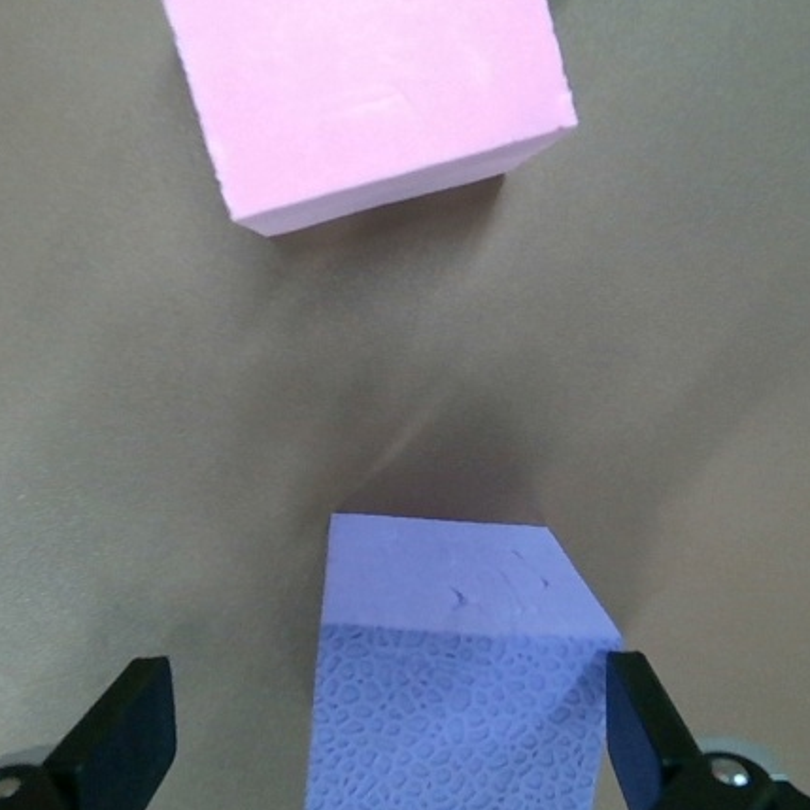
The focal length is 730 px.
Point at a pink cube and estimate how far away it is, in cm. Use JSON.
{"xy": [369, 78], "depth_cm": 12.2}
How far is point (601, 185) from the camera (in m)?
0.185
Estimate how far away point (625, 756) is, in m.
0.134
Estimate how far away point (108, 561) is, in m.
0.190
